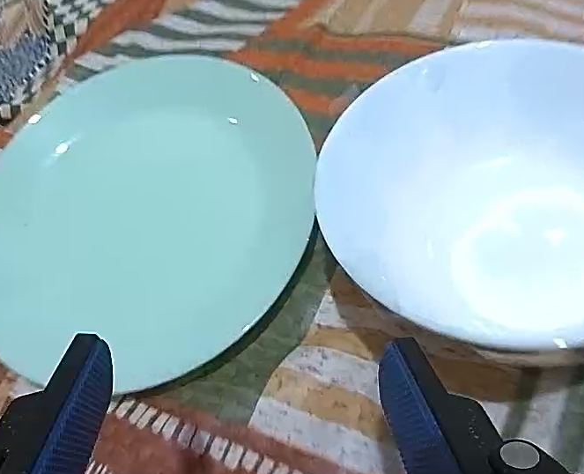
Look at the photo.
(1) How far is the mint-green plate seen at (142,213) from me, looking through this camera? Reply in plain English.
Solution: Measured from the camera, the mint-green plate seen at (142,213) is 25.3 cm away.
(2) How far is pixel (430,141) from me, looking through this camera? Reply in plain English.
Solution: Measured from the camera, pixel (430,141) is 21.3 cm away.
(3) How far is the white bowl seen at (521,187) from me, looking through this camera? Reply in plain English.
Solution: Measured from the camera, the white bowl seen at (521,187) is 21.0 cm away.
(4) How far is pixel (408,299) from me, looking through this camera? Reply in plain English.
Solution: Measured from the camera, pixel (408,299) is 15.3 cm away.
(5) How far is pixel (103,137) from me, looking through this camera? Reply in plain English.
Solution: Measured from the camera, pixel (103,137) is 28.1 cm away.
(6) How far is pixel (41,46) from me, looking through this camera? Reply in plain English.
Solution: Measured from the camera, pixel (41,46) is 47.9 cm away.
